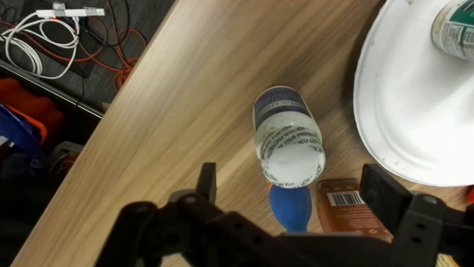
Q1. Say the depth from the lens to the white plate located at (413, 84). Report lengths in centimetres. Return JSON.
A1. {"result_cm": 22.3}

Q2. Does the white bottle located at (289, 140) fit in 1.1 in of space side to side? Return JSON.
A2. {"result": false}

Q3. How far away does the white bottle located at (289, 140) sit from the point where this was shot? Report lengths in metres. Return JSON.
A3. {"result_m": 0.162}

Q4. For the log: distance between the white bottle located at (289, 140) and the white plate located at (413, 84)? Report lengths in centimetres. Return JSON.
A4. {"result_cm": 13.6}

